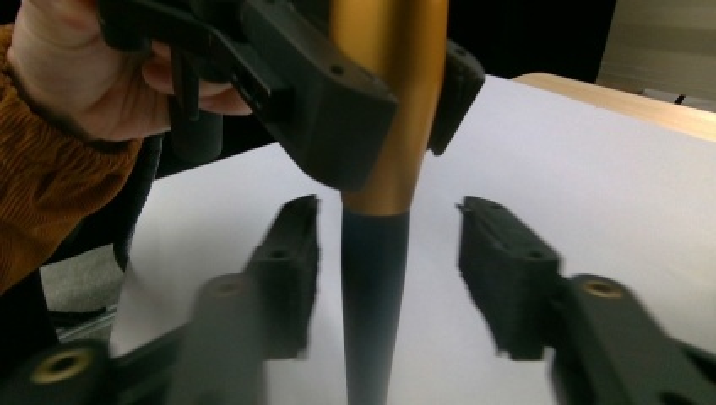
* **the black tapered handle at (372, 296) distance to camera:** 4.0 inches.
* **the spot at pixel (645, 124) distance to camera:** 13.8 inches.
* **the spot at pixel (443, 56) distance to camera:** 3.0 inches.
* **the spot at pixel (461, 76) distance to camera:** 3.2 inches.
